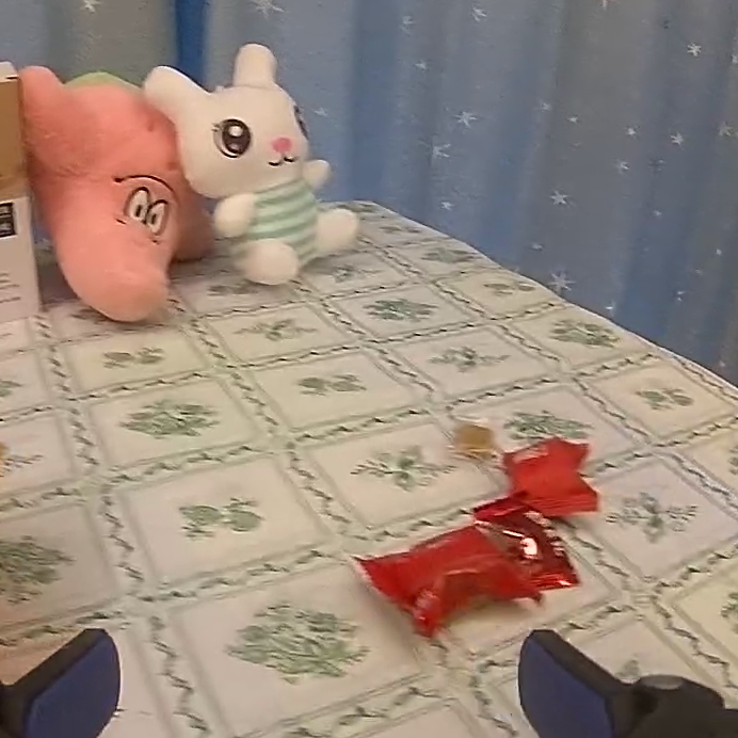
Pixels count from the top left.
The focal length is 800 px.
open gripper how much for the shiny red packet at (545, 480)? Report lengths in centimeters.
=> 3.5cm
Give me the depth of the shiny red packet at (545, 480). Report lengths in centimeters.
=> 37.8cm
